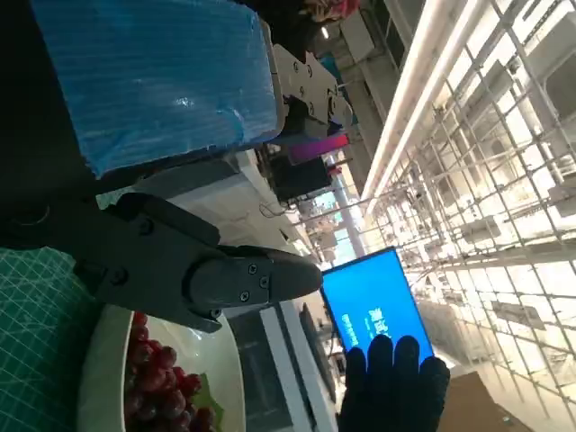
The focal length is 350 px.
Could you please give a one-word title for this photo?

Robotics

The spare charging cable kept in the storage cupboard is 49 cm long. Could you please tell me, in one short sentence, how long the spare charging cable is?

The spare charging cable is 49 cm long.

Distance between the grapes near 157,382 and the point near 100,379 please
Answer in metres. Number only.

0.05

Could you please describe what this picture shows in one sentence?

A tilted indoor view shows dark gripper parts, one with a blue covering, near a pale bowl of round red fruit on a green gridded surface, with a lit screen and bright lights in the background.

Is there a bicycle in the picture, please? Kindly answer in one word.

No

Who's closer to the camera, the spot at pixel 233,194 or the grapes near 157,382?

grapes near 157,382

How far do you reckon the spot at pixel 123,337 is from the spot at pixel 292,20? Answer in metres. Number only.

1.99

